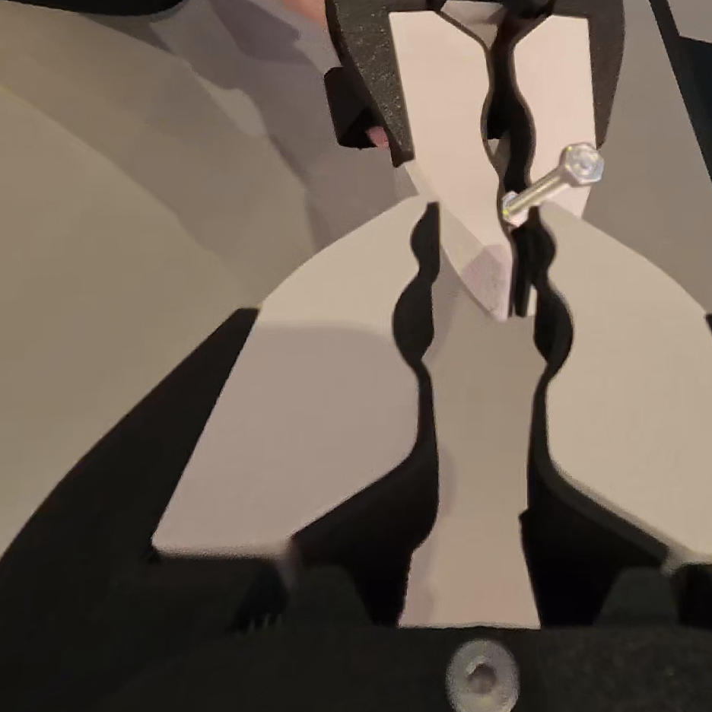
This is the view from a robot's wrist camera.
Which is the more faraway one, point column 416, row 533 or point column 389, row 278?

point column 389, row 278

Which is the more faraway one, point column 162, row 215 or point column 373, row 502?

point column 162, row 215

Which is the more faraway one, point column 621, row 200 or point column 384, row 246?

point column 621, row 200

